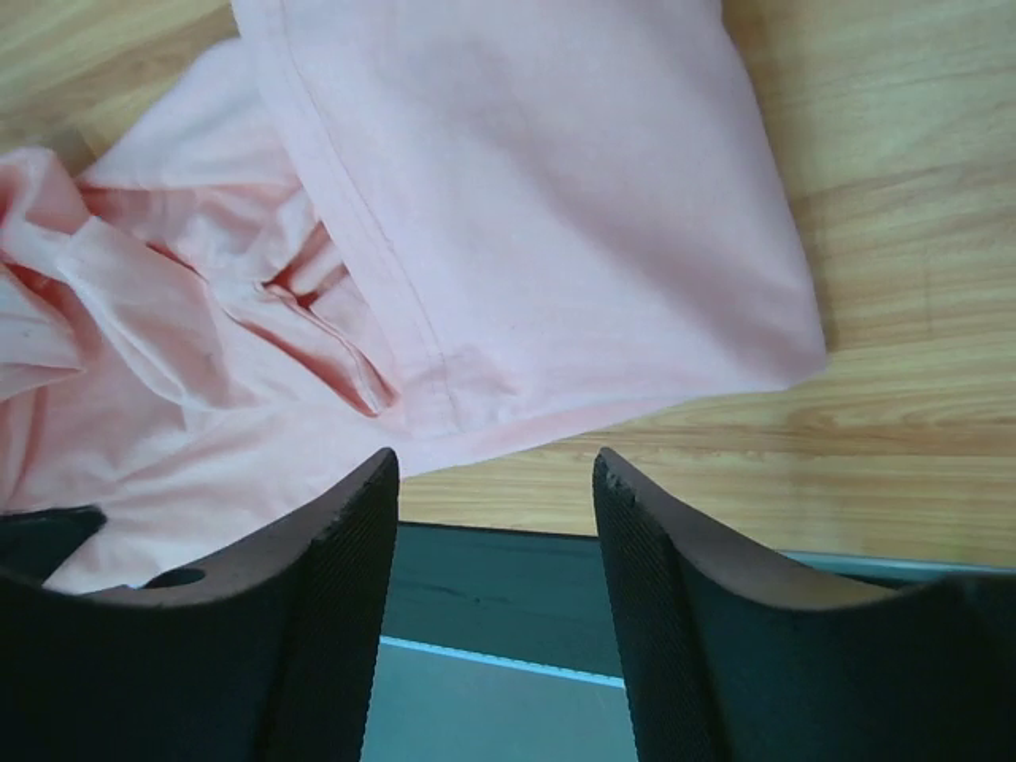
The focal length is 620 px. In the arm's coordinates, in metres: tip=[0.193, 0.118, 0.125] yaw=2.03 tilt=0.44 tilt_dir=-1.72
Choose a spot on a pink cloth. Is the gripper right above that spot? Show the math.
Pink cloth: at (446, 230)
Where the gripper would land: (600, 282)
Gap right in the picture ≈ -0.061 m
Gap up in the picture ≈ 0.011 m
Picture right, in the arm's axes = (cos(yaw), sin(yaw)) = (cos(2.03), sin(2.03)) = (-0.443, 0.896)
Picture up, in the arm's axes = (-sin(yaw), cos(yaw)) = (-0.896, -0.443)
Move = gap right × picture right + gap up × picture up = -0.061 × (-0.443, 0.896) + 0.011 × (-0.896, -0.443) = (0.017, -0.060) m
New position = tip + move = (0.193, 0.118) + (0.017, -0.060) = (0.210, 0.058) m
Distance to move = √(0.017² + (-0.060)²) = 0.062 m
Lined up (within 0.02 m)? 0.062 ≥ 0.02, so no
